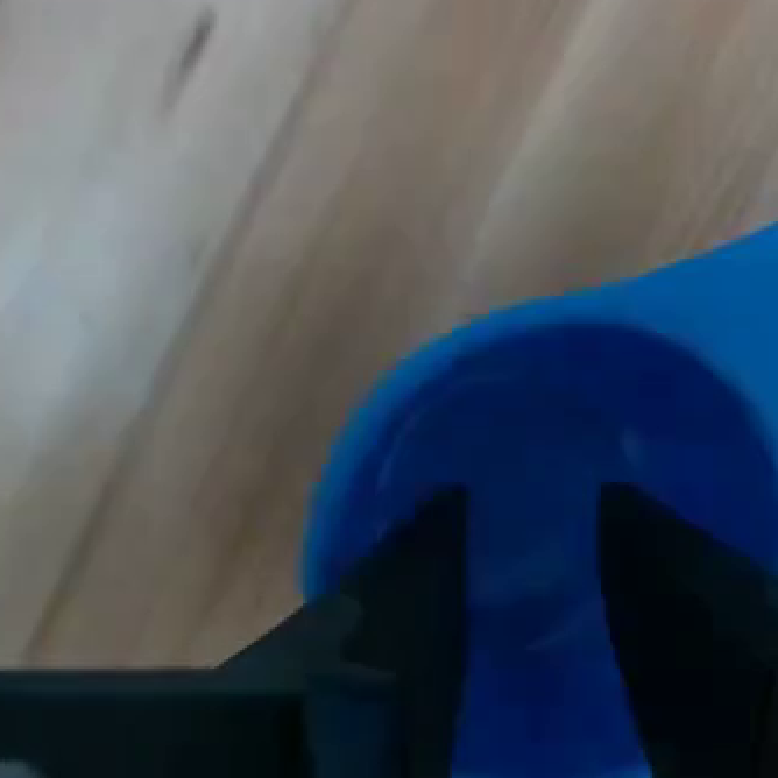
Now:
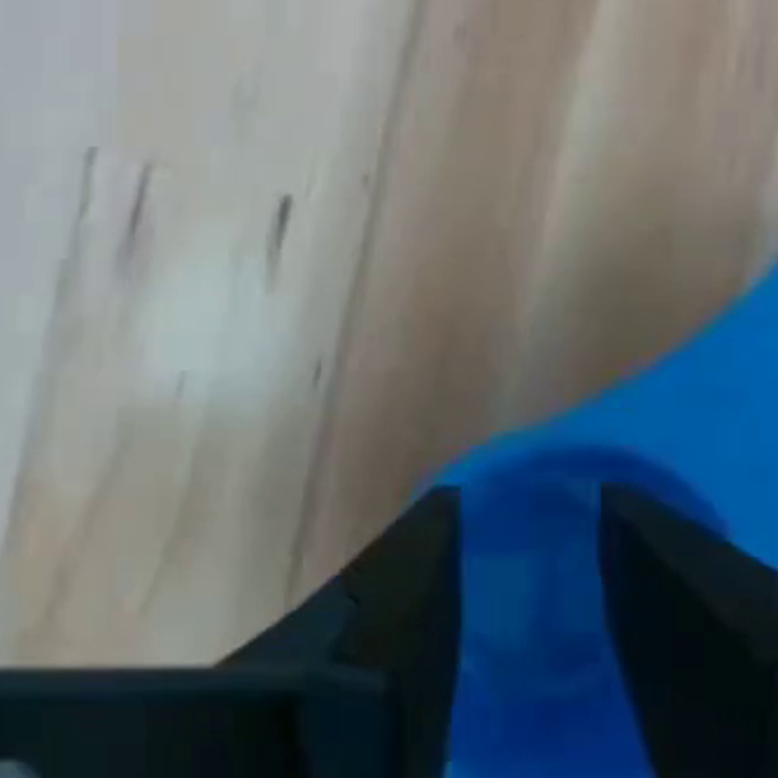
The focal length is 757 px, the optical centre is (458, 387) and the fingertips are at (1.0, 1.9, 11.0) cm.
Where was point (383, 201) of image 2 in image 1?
[331, 62]
